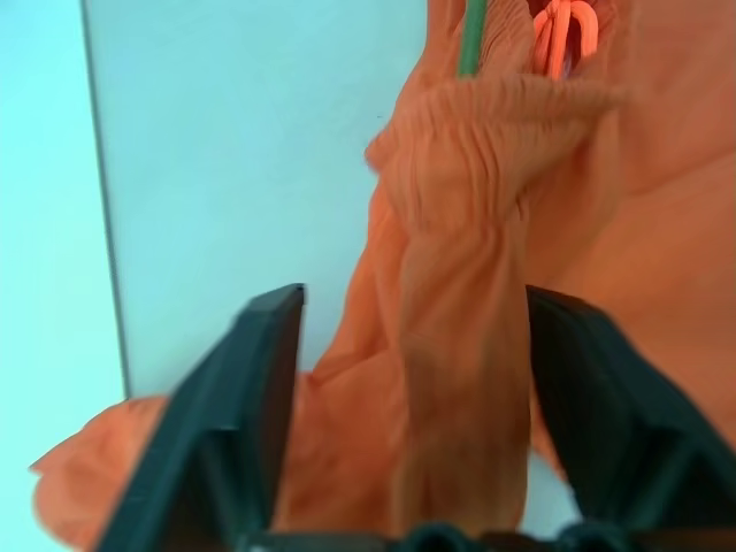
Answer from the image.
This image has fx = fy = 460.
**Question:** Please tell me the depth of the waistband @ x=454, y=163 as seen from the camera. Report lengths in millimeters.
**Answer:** approx. 81 mm

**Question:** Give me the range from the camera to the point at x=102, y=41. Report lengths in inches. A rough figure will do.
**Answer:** approx. 17 in

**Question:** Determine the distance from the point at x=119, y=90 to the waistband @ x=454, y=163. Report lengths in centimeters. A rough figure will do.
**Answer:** approx. 41 cm

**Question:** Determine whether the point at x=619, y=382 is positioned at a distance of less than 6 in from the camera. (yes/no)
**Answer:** yes

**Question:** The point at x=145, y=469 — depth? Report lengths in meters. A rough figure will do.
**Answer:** approx. 0.06 m

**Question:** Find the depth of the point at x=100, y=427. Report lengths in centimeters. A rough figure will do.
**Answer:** approx. 18 cm

